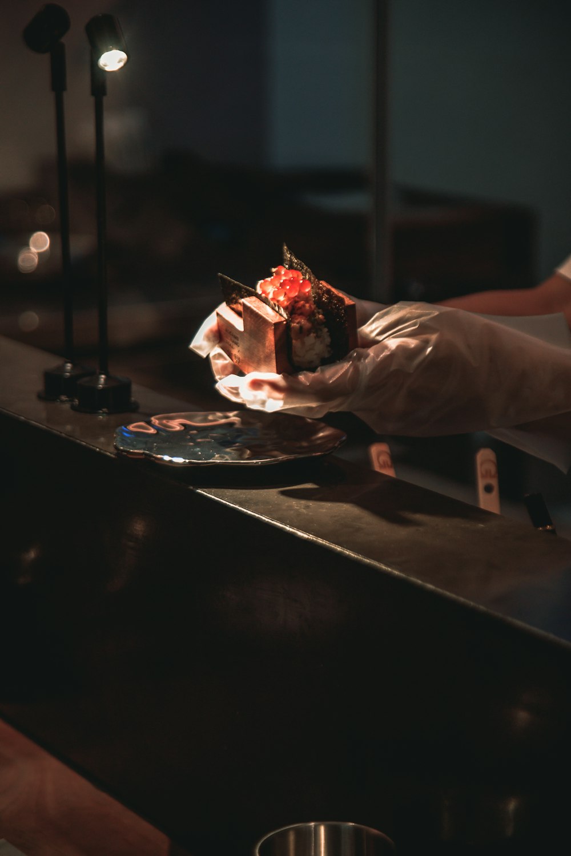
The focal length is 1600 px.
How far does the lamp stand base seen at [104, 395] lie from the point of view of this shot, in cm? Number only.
152.8
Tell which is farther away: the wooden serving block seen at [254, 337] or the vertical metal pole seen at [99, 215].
vertical metal pole
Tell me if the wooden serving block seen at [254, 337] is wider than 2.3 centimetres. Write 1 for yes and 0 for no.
1
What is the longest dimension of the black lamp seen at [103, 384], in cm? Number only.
37.9
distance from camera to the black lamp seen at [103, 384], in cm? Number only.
153.1
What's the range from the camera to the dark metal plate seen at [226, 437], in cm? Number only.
137.6
